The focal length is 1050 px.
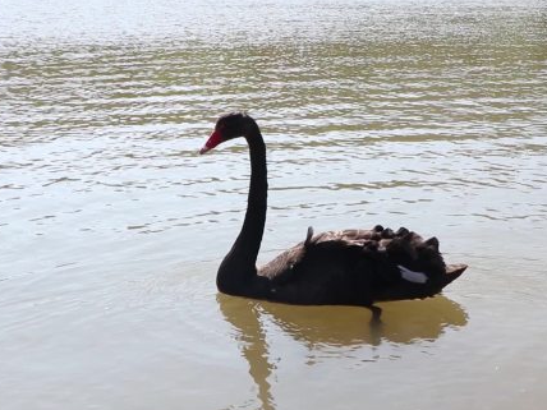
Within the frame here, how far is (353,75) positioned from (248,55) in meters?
4.14

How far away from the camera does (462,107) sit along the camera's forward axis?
13.5 metres

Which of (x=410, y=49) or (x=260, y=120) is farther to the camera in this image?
(x=410, y=49)

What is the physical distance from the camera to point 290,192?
9.26m

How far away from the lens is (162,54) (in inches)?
831

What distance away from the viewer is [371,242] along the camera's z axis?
6.11 m

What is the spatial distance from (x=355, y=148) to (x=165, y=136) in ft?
7.80

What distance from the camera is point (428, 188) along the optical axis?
9254mm

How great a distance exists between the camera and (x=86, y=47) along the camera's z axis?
2300 centimetres

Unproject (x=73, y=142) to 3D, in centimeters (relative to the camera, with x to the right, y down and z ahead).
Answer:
(-223, -70, 1186)

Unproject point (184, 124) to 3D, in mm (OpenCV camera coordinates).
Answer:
(-1079, -981, 12833)

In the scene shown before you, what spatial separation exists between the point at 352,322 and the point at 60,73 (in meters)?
13.0

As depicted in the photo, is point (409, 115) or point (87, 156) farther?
point (409, 115)

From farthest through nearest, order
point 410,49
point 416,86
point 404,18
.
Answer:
1. point 404,18
2. point 410,49
3. point 416,86

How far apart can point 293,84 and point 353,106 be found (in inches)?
98.4

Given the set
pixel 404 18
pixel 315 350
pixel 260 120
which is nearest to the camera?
pixel 315 350

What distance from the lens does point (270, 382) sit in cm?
550

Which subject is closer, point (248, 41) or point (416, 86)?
point (416, 86)

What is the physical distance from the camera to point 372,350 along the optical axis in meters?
5.85

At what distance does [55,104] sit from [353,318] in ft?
30.4

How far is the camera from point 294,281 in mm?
6377

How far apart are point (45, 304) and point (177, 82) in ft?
33.7

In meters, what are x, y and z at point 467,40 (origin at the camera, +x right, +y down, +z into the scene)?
(4.26, -3.63, 22.80)
